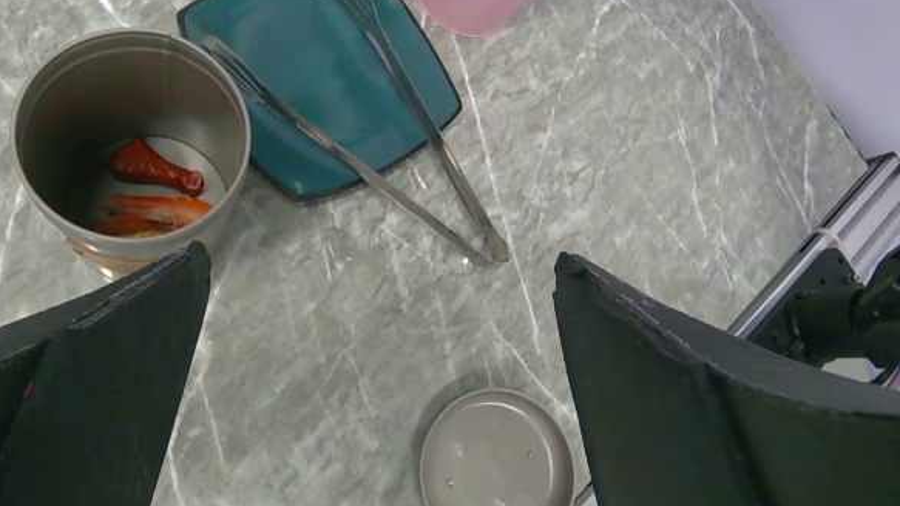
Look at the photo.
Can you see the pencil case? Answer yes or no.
no
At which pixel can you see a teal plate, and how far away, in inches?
(289, 26), 18.7 inches
